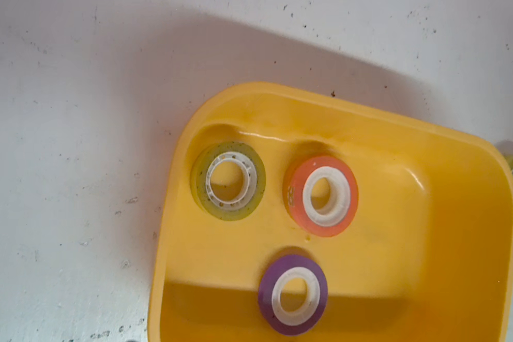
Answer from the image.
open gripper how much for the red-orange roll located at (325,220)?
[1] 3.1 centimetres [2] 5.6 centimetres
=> [2]
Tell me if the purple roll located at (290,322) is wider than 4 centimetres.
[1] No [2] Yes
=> [2]
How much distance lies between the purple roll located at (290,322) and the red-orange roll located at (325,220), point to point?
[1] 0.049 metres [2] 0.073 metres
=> [2]
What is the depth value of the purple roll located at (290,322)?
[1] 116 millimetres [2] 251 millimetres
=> [2]
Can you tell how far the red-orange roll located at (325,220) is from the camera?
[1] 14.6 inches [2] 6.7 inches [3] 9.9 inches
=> [3]
